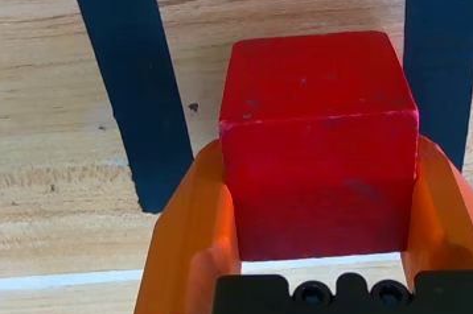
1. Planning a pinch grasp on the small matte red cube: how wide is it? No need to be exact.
4 cm
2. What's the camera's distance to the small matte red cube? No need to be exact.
11 cm
